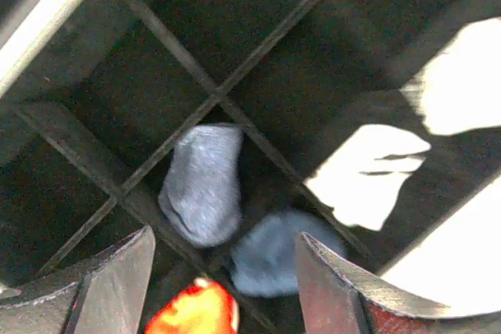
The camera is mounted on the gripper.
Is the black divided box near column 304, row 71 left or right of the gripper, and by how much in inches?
right by 2.1 in
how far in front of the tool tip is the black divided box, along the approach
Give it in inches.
5.4 in
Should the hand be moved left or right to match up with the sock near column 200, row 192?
left
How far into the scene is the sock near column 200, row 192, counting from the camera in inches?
8.3 in
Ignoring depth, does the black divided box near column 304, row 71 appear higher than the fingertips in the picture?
yes
